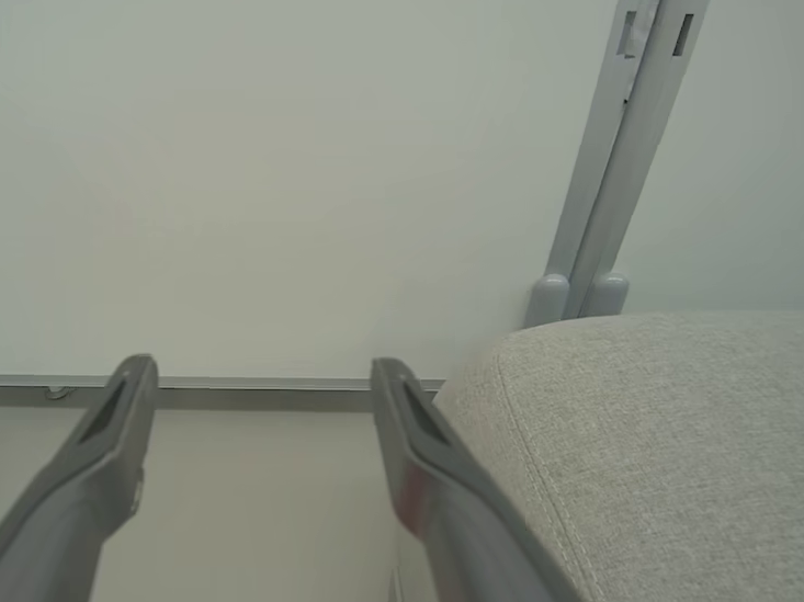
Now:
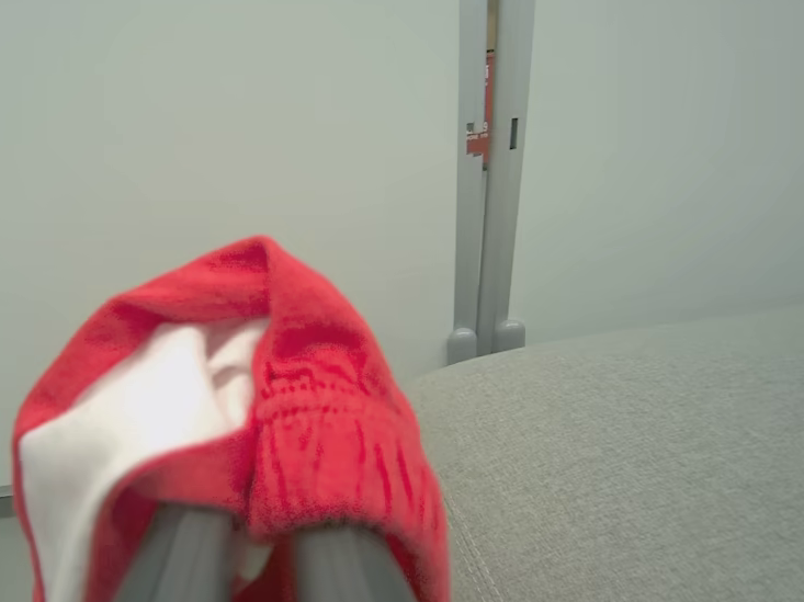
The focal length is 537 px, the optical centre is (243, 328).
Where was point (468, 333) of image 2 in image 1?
[561, 282]
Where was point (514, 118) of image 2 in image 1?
[689, 14]
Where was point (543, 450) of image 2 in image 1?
[704, 463]
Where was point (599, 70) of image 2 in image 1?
out of view
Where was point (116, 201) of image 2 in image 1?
[165, 61]
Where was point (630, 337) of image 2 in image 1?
out of view
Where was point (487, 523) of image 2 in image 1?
[617, 552]
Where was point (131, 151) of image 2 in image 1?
out of view
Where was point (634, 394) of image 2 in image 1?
out of view
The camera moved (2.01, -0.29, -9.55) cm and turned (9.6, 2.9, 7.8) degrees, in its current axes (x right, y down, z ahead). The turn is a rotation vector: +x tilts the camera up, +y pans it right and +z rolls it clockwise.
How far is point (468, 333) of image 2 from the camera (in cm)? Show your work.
In image 1: (561, 282)
Lens distortion: small
Corrected for the turn = (561, 282) rotated by (-9.6, -2.9, -7.8) degrees = (521, 332)
Parallax in x = 521 - 468 = 53 px
Pixels from centre = 521 - 243 = 278 px
Depth = (focal length * move right - pixels from centre * move ahead) / parallax = (537 * 2.01 - 278 * (-9.55)) / 53 = (1079.37 - (-2654.9)) / 53 = 3734.27 / 53 = 70.5 cm
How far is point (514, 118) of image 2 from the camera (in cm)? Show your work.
In image 1: (689, 14)
Lens distortion: too large to triangulate
Depth ~ 61.7 cm
